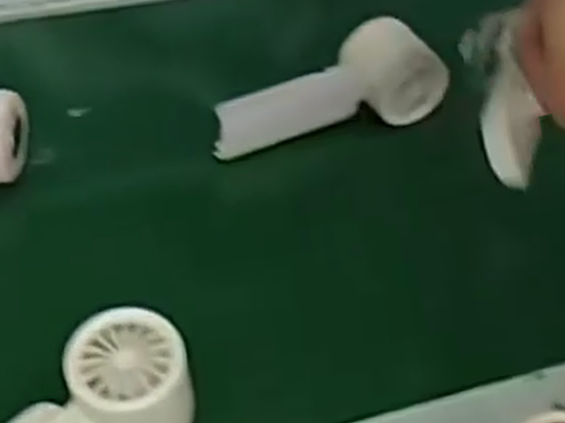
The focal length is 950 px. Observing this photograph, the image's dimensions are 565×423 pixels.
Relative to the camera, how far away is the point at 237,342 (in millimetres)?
655

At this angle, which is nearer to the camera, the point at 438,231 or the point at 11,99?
the point at 11,99

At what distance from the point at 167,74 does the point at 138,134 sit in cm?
6.7

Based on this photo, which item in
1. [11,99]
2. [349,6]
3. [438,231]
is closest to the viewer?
[11,99]

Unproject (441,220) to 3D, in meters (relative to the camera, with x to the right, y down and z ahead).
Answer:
(0.103, 0.006, 0.630)

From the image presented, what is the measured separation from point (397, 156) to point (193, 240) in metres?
0.15

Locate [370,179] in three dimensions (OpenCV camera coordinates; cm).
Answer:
(5.9, -2.2, 64.4)

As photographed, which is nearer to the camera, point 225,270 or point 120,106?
point 225,270

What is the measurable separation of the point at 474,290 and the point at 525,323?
3.7 centimetres

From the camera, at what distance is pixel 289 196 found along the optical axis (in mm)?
654

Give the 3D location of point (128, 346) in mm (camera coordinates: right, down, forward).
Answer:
(-71, 62, 434)

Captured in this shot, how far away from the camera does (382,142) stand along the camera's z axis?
2.101ft

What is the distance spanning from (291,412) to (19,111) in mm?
269

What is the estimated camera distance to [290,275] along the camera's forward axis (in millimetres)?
654

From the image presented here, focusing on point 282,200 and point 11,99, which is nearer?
point 11,99

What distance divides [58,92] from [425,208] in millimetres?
424

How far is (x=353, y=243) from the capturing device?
2.128 feet

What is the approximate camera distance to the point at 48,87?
0.89 meters

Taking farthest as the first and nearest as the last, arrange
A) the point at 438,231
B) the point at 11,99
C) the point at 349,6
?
the point at 349,6 → the point at 438,231 → the point at 11,99

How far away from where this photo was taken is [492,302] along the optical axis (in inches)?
24.24

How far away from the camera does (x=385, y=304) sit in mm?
641

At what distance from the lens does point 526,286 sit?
0.60 metres

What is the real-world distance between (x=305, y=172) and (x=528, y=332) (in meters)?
0.17
